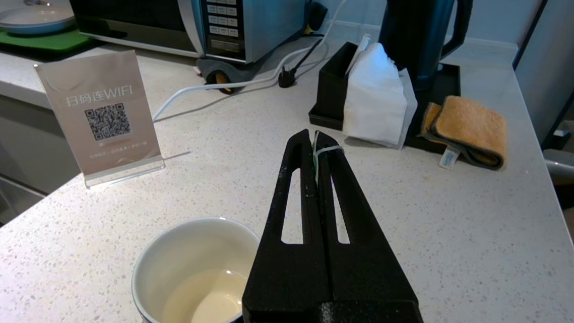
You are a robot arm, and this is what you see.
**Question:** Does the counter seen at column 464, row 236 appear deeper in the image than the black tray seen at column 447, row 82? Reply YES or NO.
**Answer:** NO

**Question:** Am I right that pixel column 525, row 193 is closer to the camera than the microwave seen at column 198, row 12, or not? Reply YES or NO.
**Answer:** YES

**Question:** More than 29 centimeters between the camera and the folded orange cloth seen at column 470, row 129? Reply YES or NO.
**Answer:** YES

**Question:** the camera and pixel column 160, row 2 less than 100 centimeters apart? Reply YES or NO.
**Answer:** YES

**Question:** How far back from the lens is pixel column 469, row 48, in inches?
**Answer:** 31

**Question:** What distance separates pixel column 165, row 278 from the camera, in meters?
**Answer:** 0.24

